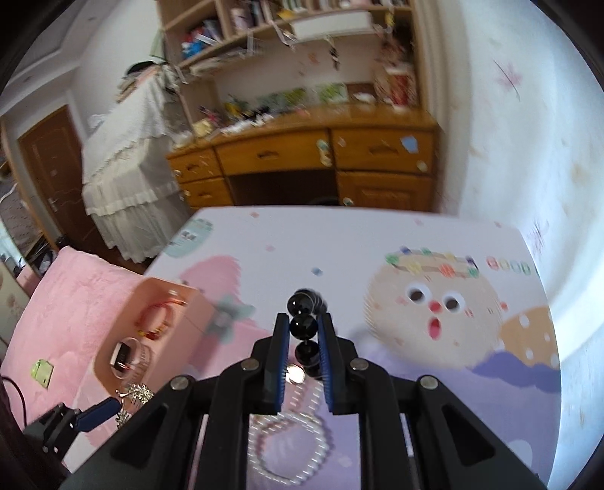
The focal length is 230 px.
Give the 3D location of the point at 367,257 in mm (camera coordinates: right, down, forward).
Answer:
(84, -3, 298)

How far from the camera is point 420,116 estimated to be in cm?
59.2

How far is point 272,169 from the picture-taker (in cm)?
83.0

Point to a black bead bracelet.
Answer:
[304,326]

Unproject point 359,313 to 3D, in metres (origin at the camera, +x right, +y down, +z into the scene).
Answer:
(0.062, 0.059, 0.242)

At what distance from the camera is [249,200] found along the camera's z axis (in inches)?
42.58

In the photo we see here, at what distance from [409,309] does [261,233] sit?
0.852ft

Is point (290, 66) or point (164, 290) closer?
point (164, 290)

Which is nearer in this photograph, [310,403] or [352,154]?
[310,403]

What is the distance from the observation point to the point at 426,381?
6.2 centimetres

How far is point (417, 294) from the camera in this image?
0.241 meters

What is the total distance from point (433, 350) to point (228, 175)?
985mm

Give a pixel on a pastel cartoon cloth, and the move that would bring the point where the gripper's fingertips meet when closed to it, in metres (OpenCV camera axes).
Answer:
(434, 302), offset (0.148, 0.012, 0.099)

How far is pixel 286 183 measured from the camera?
935mm

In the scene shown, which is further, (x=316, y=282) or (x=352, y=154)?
(x=352, y=154)

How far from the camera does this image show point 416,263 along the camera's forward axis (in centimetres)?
27.2

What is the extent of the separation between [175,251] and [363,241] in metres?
0.345

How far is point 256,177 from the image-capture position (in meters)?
1.093

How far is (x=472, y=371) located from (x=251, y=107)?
1.489 m
